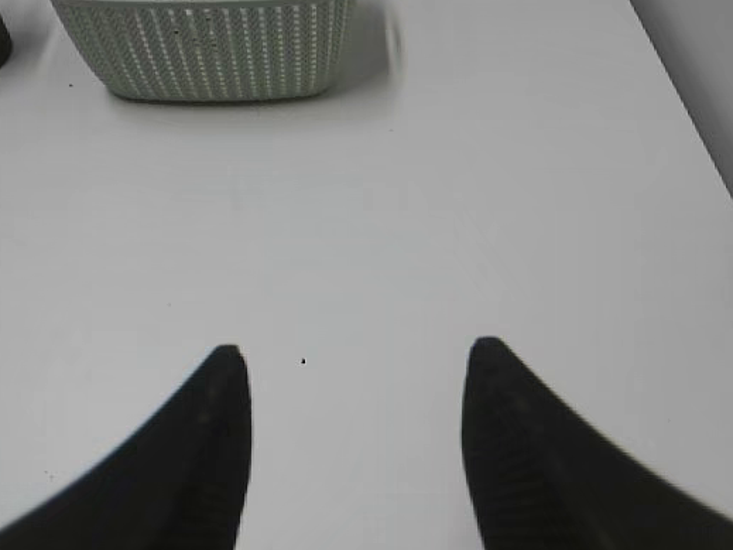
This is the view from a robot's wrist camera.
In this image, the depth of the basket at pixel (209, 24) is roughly 42.8 cm.
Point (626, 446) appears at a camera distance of 34.3 cm.
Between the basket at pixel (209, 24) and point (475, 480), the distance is 38.5 cm.
